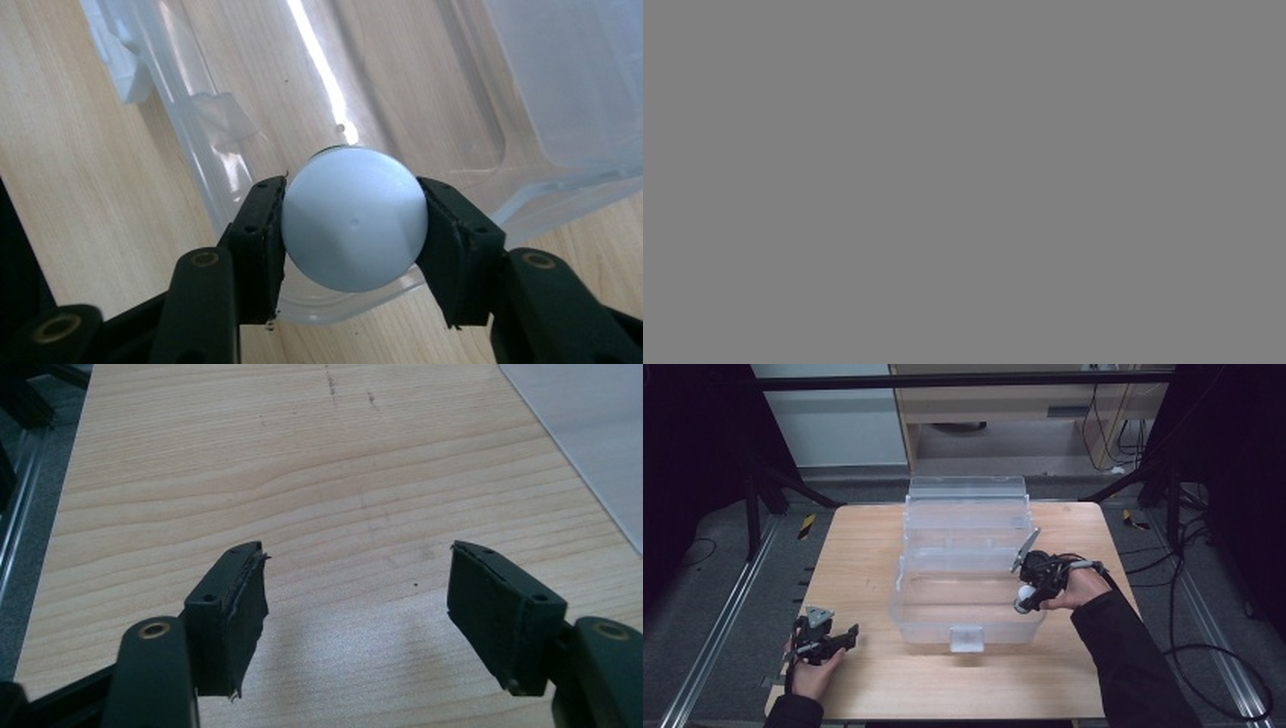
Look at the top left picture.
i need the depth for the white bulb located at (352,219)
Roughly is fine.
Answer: 9 cm
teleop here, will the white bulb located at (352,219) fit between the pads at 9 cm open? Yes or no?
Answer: yes
